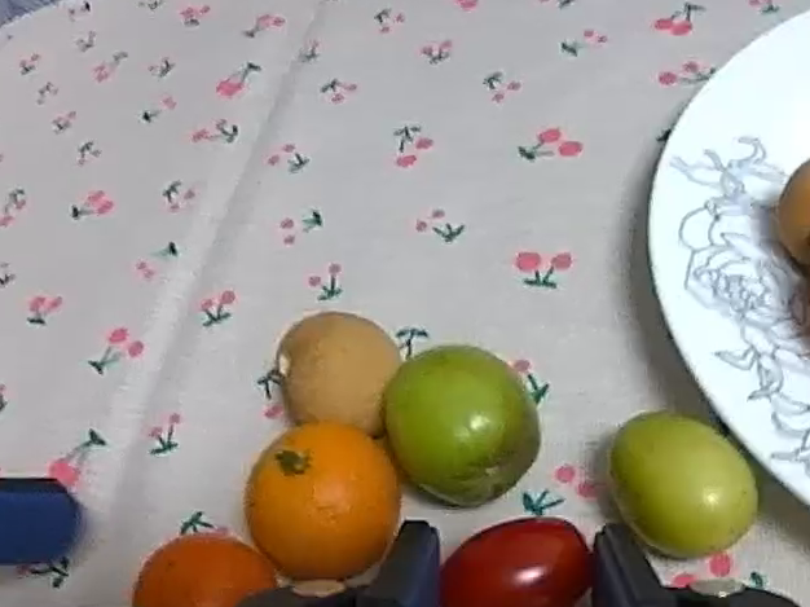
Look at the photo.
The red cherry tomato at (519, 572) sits 14 cm from the camera.
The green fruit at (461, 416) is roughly 3 cm across.
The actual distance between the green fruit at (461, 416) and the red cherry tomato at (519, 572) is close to 5 cm.
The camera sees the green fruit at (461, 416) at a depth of 18 cm.
